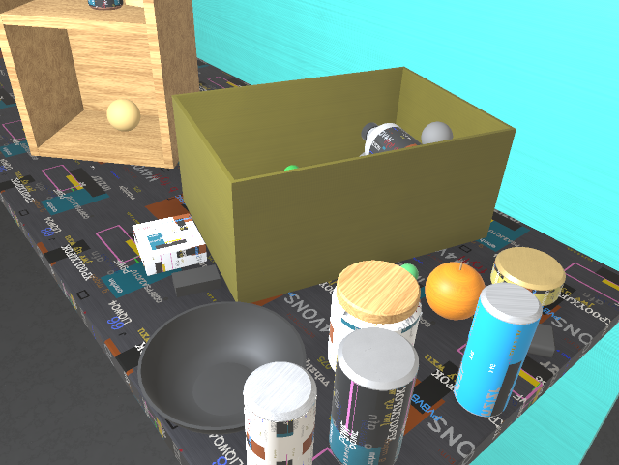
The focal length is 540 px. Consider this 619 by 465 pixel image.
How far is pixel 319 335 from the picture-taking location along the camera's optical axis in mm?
614

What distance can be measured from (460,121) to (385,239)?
0.727ft

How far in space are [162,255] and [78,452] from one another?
3.526ft

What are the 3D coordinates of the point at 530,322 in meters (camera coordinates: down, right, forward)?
(0.076, 0.187, 0.457)

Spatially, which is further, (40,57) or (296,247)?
(40,57)

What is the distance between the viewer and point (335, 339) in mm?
543

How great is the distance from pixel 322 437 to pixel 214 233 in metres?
0.291

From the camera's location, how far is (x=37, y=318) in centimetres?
188.6

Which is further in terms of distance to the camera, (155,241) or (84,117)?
(84,117)

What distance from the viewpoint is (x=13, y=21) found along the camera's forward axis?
81.1 centimetres

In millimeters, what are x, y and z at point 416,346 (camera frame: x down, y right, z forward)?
(128, 120, 606)

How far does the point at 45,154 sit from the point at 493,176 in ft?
2.426

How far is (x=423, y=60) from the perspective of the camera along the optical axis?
1.045 metres

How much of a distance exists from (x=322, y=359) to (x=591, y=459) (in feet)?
4.295

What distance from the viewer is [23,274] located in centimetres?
207.3

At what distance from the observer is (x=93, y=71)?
1025 mm

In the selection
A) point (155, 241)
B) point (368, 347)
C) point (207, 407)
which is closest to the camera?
point (368, 347)

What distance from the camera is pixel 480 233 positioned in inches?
30.57

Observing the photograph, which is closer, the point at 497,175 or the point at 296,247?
the point at 296,247

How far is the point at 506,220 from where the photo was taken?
0.827 m

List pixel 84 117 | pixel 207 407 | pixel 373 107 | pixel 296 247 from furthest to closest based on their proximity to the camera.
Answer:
pixel 84 117, pixel 373 107, pixel 296 247, pixel 207 407

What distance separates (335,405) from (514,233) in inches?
18.28

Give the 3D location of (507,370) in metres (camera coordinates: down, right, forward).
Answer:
(0.125, 0.179, 0.489)
